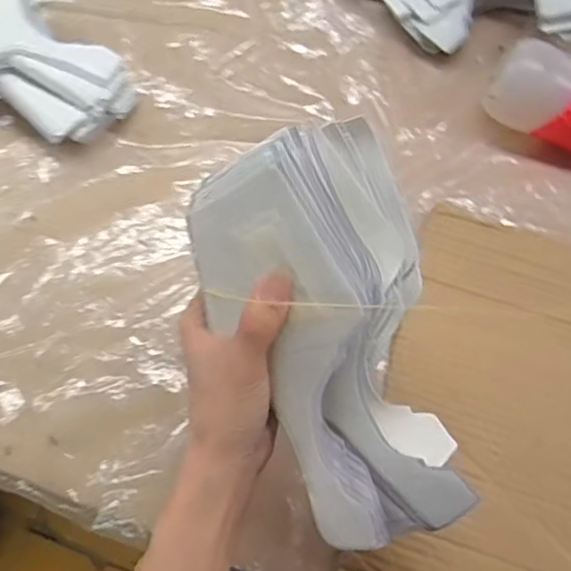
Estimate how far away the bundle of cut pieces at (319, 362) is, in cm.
31.7
